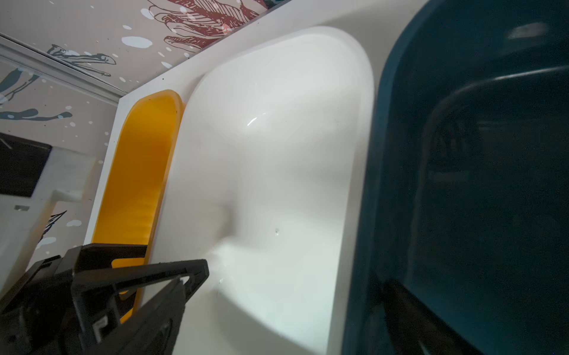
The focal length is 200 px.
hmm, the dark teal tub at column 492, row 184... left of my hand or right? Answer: Right.
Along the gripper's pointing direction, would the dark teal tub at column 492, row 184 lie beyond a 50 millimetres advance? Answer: No.
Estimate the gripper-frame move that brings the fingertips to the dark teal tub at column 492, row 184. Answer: Right: 110 millimetres / up: 36 millimetres / forward: 28 millimetres.
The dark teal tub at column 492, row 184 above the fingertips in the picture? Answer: Yes.
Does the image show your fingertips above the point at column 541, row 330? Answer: Yes.
